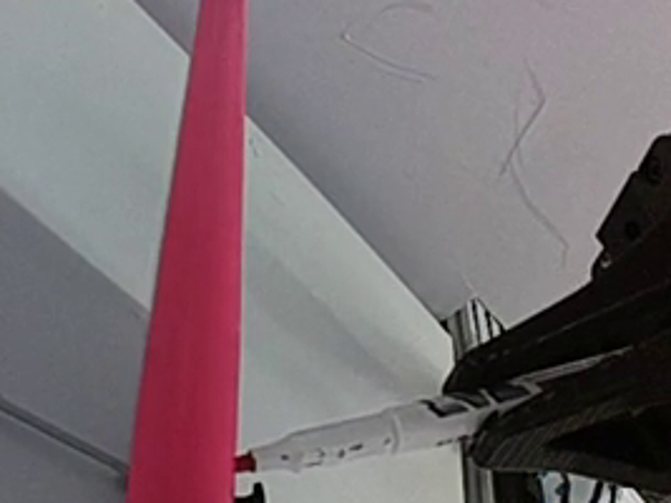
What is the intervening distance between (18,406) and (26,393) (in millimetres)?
11

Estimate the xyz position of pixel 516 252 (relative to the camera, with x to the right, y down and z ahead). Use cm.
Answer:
(18.1, 0.1, 84.4)

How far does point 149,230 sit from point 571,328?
0.36 metres

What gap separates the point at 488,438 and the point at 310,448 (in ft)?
0.13

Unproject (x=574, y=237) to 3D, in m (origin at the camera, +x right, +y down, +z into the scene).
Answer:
(0.236, -0.013, 0.825)

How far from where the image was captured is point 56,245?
1.397ft

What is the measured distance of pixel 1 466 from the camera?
30.8 centimetres

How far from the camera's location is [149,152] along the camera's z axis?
0.57 m

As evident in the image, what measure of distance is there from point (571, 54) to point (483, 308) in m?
0.27

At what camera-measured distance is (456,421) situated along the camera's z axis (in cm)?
17.7

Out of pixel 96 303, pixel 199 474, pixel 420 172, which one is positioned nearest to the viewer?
pixel 199 474

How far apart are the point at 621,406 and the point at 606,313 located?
0.072 ft

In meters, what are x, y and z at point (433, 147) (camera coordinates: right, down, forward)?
(0.093, -0.097, 0.801)

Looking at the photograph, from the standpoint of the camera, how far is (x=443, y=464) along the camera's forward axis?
2.143 ft

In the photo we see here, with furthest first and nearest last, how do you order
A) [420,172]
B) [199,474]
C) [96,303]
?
[420,172] > [96,303] > [199,474]

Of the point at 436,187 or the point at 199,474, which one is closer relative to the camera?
the point at 199,474

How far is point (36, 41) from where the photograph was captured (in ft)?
1.77

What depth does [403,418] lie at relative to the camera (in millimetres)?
173

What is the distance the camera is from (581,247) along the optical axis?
822mm

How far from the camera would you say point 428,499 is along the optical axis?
595 mm

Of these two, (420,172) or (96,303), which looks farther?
(420,172)

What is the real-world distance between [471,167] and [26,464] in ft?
1.88
